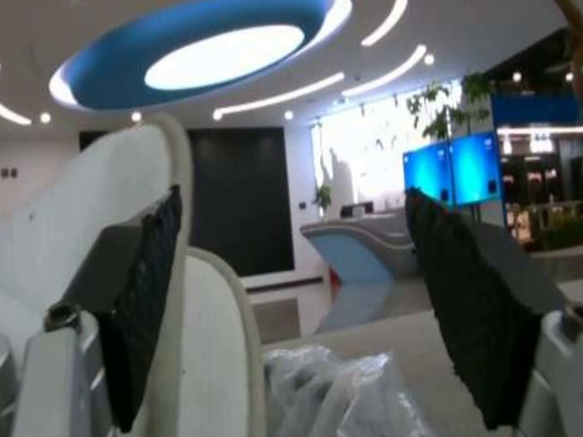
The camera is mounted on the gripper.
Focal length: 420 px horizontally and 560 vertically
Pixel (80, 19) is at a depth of 441 centimeters.
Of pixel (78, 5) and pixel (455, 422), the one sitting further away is pixel (78, 5).
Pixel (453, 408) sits 148 centimeters from the camera.
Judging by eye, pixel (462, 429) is 131 centimeters from the camera.
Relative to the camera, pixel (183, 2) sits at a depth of 452 centimeters.
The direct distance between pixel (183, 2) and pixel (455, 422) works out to 425 centimeters.
